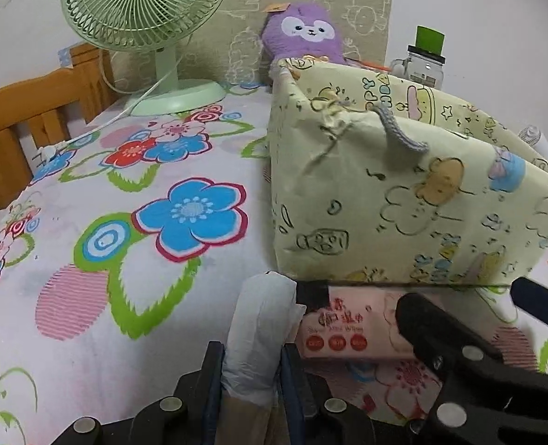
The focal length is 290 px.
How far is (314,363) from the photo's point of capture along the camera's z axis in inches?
4.75

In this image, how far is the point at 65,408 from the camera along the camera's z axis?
0.285ft

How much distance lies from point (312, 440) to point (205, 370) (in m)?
0.045

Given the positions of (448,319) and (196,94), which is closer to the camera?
(448,319)

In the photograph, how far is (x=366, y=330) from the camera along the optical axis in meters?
0.126

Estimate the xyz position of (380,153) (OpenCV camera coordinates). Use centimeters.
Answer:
(3.8, -2.6, 9.6)

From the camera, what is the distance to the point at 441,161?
3.80 inches

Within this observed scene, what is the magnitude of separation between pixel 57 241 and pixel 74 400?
13.0 cm

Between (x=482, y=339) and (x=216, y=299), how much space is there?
0.126 metres

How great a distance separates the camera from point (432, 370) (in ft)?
0.235

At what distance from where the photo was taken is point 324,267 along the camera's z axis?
0.140 meters

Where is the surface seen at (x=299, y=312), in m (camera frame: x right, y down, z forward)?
(0.012, 0.041, 0.126)

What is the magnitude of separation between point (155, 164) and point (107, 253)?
116 millimetres

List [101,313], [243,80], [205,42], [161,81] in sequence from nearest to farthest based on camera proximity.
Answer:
[101,313] → [161,81] → [205,42] → [243,80]

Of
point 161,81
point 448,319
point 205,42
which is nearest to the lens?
point 448,319

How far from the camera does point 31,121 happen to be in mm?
452

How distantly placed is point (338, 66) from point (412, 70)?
0.328 metres

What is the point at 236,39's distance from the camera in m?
0.477

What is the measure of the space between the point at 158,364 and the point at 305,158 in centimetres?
11.1

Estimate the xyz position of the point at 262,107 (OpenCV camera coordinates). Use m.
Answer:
(-0.014, -0.173, 0.403)

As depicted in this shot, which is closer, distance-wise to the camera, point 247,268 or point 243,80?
point 247,268

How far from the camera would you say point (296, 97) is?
101 mm
